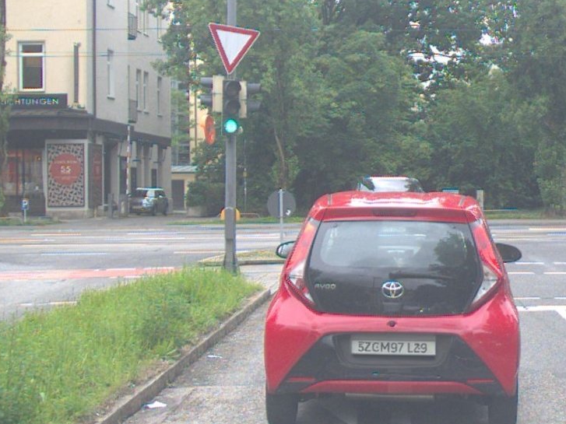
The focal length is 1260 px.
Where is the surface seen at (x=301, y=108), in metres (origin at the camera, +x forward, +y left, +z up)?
(51.13, -0.75, 4.00)

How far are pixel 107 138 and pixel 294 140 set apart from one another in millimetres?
13497

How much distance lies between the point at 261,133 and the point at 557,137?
14018mm

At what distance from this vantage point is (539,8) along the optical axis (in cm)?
4663

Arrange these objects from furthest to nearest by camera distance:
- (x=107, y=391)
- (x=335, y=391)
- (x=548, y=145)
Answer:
(x=548, y=145), (x=107, y=391), (x=335, y=391)

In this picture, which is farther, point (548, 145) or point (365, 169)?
point (365, 169)

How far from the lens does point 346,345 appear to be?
7.50 meters

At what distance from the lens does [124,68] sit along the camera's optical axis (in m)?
66.1

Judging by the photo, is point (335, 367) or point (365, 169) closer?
point (335, 367)

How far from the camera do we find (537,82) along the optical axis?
5018 cm

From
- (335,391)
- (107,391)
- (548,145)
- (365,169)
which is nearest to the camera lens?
(335,391)

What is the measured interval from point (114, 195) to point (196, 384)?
5053 cm

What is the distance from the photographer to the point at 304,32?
5119 cm

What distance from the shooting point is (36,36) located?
196 ft

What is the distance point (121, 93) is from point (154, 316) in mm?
55531

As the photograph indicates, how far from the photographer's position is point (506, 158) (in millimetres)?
57182

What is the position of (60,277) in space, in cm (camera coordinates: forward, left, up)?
(2224, 378, -106)

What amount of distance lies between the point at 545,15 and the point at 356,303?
136 feet

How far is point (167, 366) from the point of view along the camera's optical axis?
9741 millimetres

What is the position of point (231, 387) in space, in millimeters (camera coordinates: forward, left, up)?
(9587, 378, -1251)

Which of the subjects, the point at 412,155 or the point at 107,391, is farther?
the point at 412,155

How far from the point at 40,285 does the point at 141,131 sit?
53.7 meters

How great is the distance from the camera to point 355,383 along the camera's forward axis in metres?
7.47
